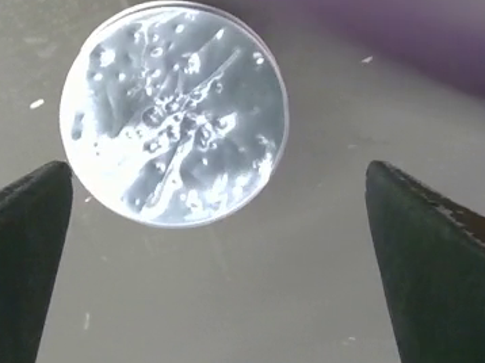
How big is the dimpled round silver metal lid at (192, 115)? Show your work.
Real span ≈ 8.2 cm
Edges: (60, 115), (287, 115)
Span in the image = 287 - 60 = 227 px
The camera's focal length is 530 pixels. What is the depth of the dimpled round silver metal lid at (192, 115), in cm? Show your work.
Depth = focal length × real span / span in the image = 530 × 8.2 / 227 = 19.1 cm
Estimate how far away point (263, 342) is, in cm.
33.6
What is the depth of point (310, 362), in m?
0.343
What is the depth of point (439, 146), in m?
0.321
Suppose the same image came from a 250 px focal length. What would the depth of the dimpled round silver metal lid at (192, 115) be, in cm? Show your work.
Depth = focal length × real span / span in the image = 250 × 8.2 / 227 = 9.0 cm
